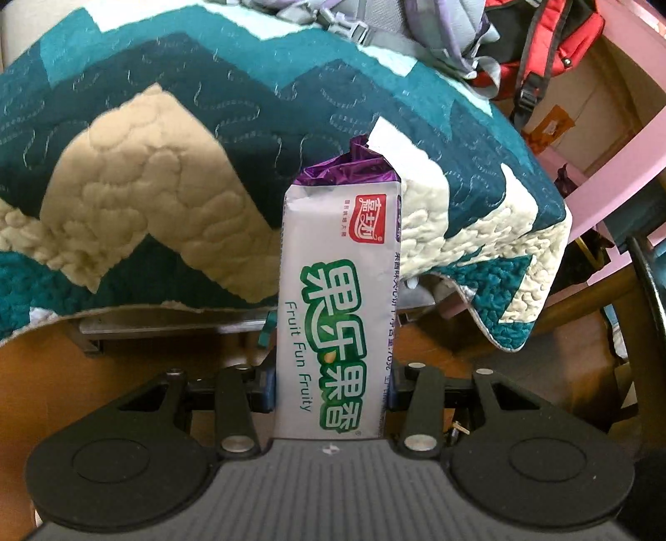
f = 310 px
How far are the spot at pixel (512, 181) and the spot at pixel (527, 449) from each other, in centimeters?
~27.7 centimeters
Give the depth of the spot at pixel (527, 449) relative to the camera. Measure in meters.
~0.050 meters
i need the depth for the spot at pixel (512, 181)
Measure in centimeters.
~25.4 centimeters
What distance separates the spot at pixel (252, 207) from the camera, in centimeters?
~16.1 centimeters
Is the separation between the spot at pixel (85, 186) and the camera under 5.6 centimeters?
No
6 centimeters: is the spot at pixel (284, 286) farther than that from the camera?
Yes
